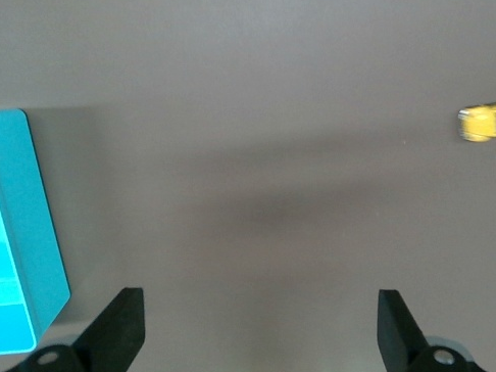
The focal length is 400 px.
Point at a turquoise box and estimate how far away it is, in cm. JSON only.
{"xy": [13, 262], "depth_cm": 48.4}
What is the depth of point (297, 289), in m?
0.612
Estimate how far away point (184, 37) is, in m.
0.525
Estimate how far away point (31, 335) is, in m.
0.544
